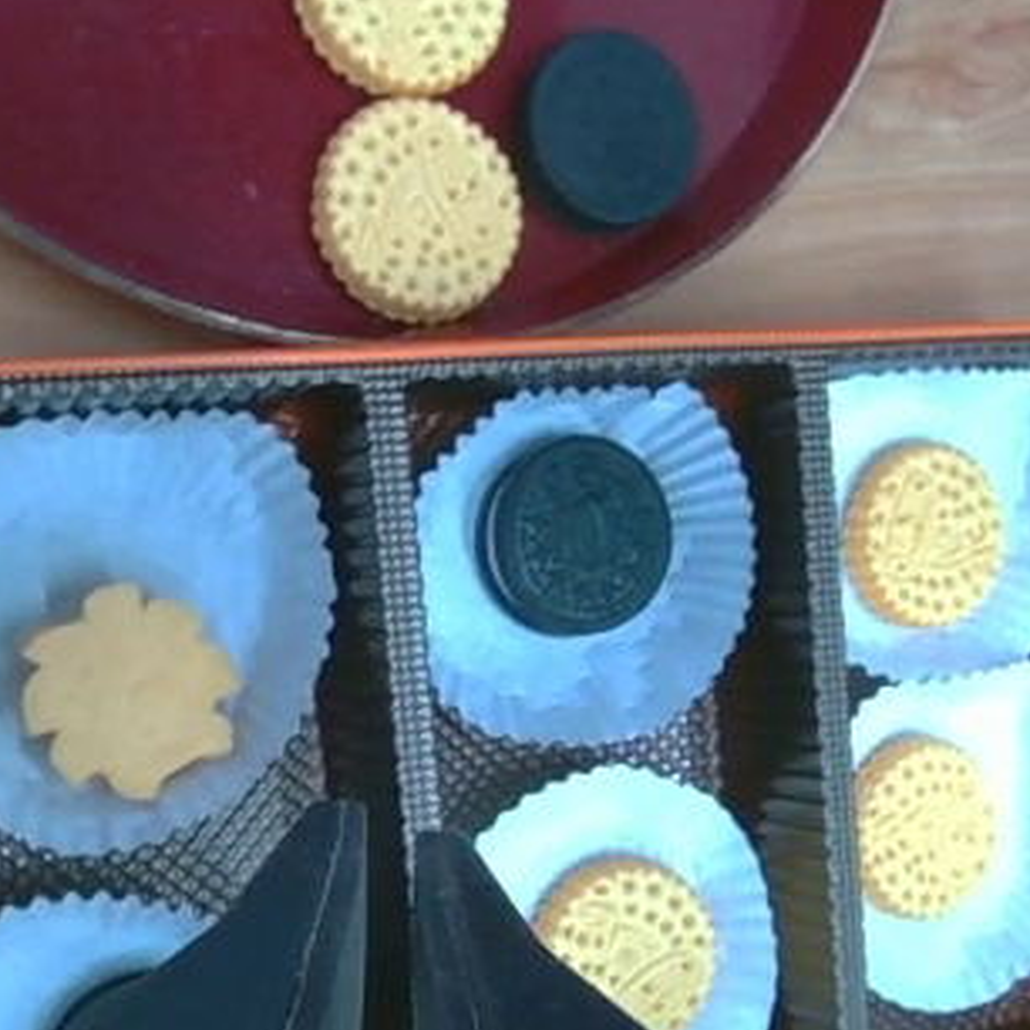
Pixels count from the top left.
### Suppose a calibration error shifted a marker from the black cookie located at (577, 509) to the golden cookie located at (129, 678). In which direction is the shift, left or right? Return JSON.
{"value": "left"}

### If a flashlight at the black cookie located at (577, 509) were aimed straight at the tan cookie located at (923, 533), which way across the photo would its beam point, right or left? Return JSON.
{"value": "right"}

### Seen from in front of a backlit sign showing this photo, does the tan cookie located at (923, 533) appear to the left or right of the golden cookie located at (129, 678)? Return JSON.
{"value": "right"}

